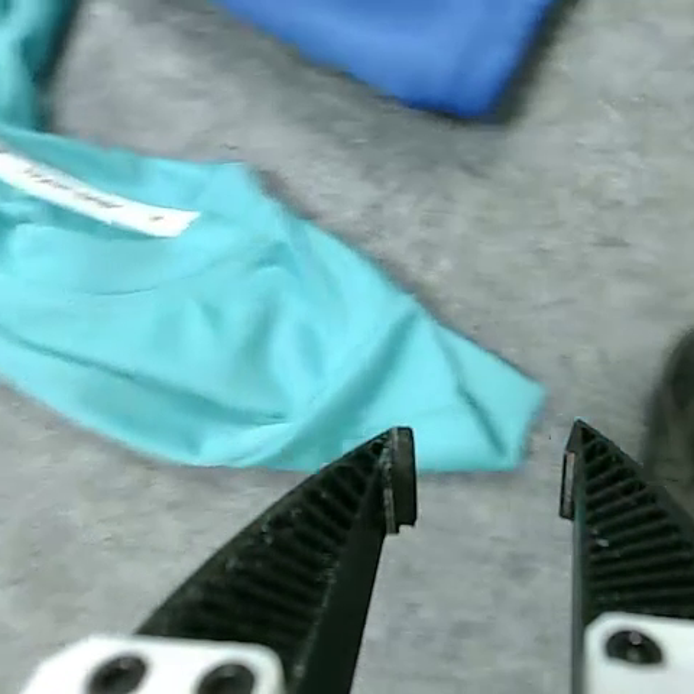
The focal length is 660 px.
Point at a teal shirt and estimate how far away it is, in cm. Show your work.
Location: (243, 349)
Edges: (94, 430), (281, 204)
Apparent size = √((281 - 94)² + (430 - 204)²) = 293 px
Physical size ≈ 8.8 cm
Distance from the camera = focal length · physical size / apparent size = 660 · 8.8 / 293 = 19.8 cm
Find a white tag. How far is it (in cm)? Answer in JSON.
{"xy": [97, 200], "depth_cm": 21.1}
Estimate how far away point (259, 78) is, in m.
0.226
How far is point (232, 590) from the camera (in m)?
0.087
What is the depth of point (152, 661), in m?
0.071
